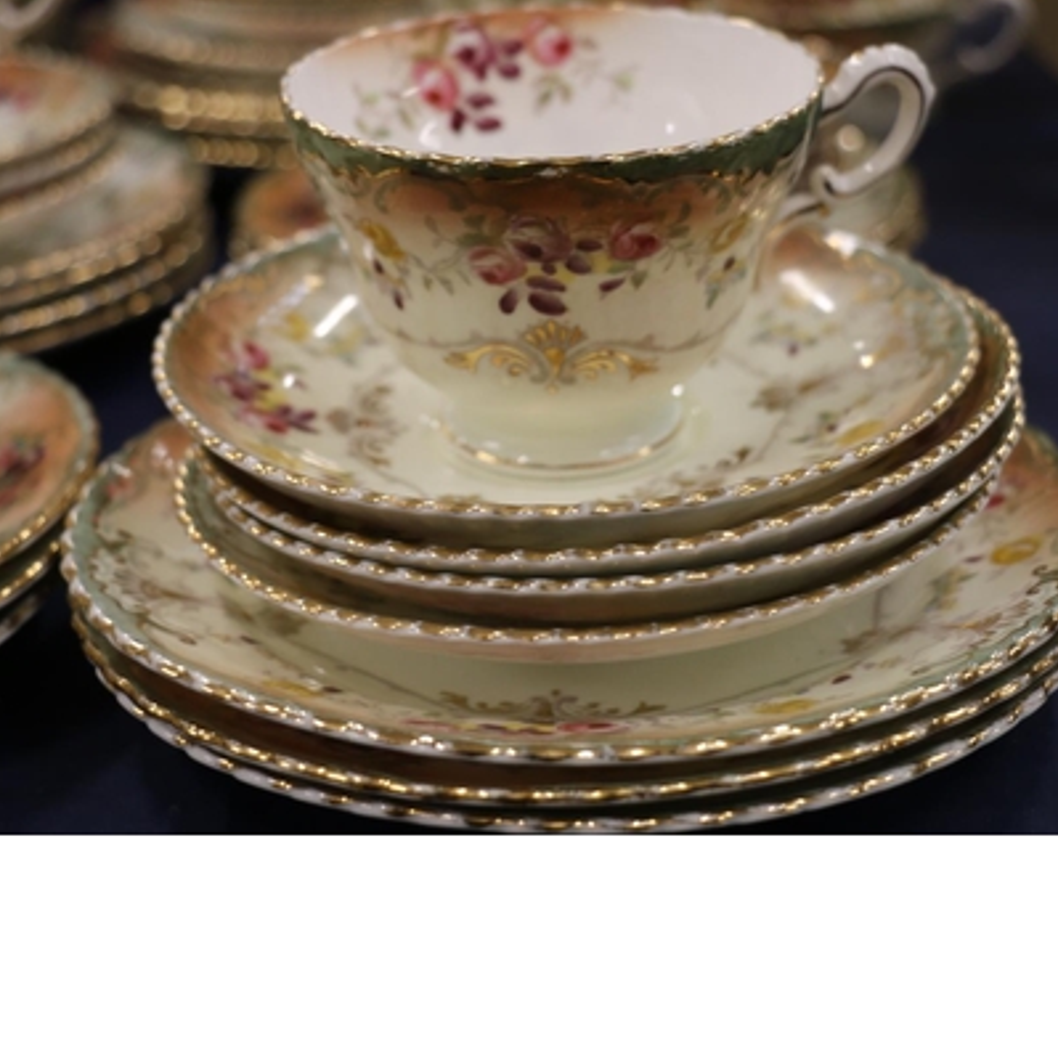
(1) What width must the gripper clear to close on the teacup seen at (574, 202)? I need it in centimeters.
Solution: roughly 10.6 centimeters
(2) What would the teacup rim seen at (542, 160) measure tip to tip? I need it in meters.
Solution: roughly 0.091 meters
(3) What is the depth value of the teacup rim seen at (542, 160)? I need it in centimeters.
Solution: roughly 42.2 centimeters
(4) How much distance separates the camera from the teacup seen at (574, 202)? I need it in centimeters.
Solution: roughly 42.7 centimeters
